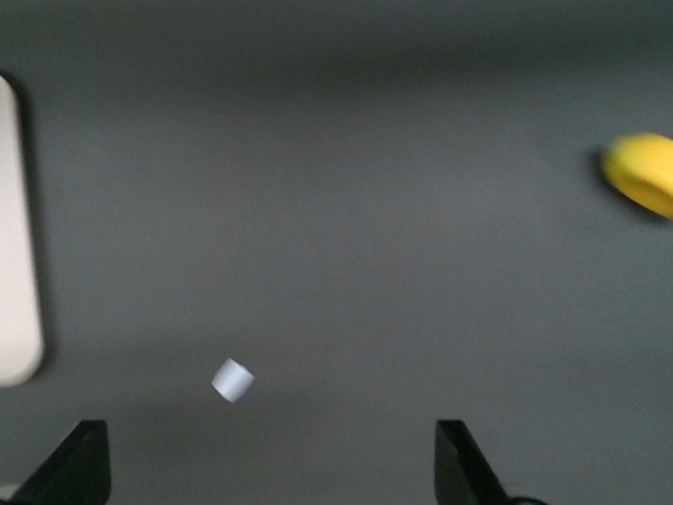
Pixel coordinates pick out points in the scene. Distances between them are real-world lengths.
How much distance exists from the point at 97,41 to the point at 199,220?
0.173 m

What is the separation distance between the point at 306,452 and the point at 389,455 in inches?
2.75

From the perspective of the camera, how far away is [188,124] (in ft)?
1.484

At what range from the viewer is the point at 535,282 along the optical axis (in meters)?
0.466

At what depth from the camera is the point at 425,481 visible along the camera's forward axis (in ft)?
1.552

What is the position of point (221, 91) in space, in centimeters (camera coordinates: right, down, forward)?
(-9.6, -13.3, 45.2)

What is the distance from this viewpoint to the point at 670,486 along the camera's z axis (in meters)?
0.478

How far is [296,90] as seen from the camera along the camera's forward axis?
1.486 feet

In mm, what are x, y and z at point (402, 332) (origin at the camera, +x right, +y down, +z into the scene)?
(54, 66, 466)

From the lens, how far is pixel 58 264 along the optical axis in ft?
1.502

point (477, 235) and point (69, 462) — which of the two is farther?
point (477, 235)

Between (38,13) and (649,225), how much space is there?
0.536 m

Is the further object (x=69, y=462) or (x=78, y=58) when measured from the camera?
(x=78, y=58)

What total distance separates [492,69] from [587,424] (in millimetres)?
302

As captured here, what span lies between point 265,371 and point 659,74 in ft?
1.317

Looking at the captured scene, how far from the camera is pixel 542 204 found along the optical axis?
46.3 cm

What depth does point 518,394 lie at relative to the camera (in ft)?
1.545

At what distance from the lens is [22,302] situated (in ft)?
1.505

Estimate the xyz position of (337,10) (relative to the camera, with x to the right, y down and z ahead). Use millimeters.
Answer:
(1, -198, 450)

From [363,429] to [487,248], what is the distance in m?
0.181
